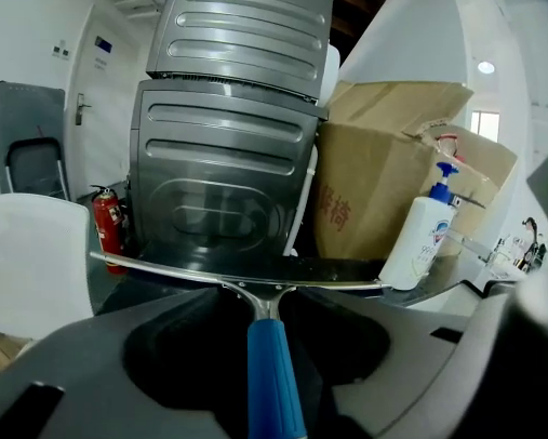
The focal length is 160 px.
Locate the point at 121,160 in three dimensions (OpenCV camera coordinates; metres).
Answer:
(-2.262, -0.871, 1.749)

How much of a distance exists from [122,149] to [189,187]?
8.348 feet

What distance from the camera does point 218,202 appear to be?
0.456 metres

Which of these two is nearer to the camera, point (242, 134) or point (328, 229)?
point (242, 134)

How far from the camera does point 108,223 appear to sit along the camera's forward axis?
545 millimetres

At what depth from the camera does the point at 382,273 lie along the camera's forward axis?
0.241 meters

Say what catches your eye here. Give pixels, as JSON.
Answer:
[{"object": "squeegee", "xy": [272, 378]}]

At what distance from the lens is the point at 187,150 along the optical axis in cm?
37.5

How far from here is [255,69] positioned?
0.320 m

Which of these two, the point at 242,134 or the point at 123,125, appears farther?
the point at 123,125

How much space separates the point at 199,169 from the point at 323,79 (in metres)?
0.445

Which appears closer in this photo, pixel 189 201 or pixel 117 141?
pixel 189 201

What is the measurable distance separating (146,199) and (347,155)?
59.2cm

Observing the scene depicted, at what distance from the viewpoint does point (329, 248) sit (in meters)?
0.513

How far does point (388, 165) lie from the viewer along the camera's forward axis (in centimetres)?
29.6

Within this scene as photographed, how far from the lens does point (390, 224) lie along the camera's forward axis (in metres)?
0.319

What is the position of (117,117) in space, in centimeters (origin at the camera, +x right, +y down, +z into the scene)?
(-208.6, -137.9, 137.9)

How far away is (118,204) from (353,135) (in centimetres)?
99.0
